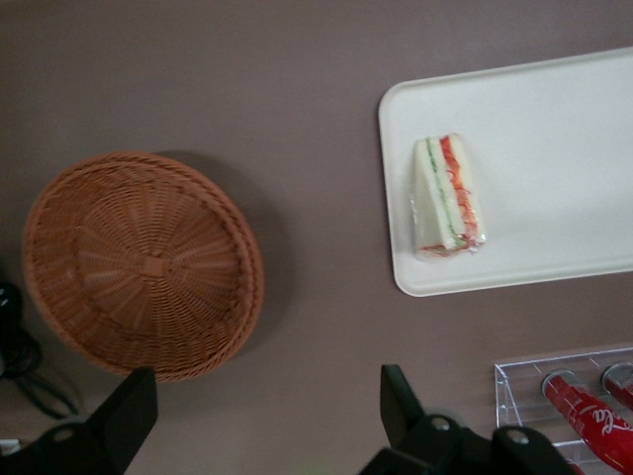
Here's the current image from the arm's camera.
Query: Which object, the basket at column 143, row 266 or the plastic-wrapped sandwich at column 447, row 217, has the smaller real-world dimensions?
[A] the basket
[B] the plastic-wrapped sandwich
Result: B
Query: For moving the plastic-wrapped sandwich at column 447, row 217 to the tray at column 544, row 128, state the direction in the image: up or down.
[A] down
[B] up
Result: B
Query: To place the tray at column 544, row 128 at the basket at column 143, row 266, would a person move it down or up in the picture?
[A] up
[B] down
Result: B
Query: To get to the plastic-wrapped sandwich at column 447, row 217 in this view, which way must the basket at column 143, row 266 slide, left or right?
[A] left
[B] right
Result: B
